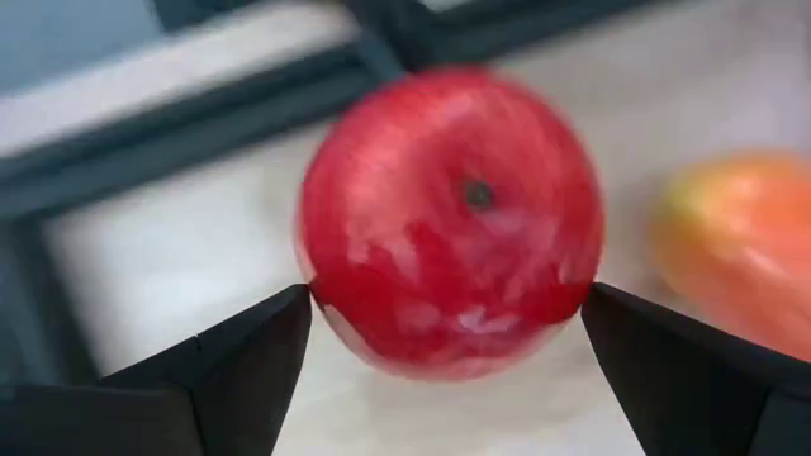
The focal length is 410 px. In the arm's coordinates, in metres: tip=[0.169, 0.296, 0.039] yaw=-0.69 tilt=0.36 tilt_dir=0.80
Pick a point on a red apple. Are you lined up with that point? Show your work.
Red apple: at (450, 222)
Spot straight below the gripper: (447, 303)
Offset right in the image: about -0.002 m
Offset up in the image: about 0.022 m
Image right, in the arm's axes = (cos(yaw), sin(yaw)) = (cos(-0.69), sin(-0.69)) = (0.771, -0.637)
Image up, in the arm's axes = (-sin(yaw), cos(yaw)) = (0.637, 0.771)
Move = offset right * image right + offset up * image up = -0.002 * (0.771, -0.637) + 0.022 * (0.637, 0.771) = (0.012, 0.018) m
Goal = tip + move = (0.169, 0.296) + (0.012, 0.018) = (0.181, 0.314) m
Length of the move = sqrt(0.012^2 + 0.018^2) = 0.022 m
Lined up (within 0.02 m)? 0.022 >= 0.02, so no
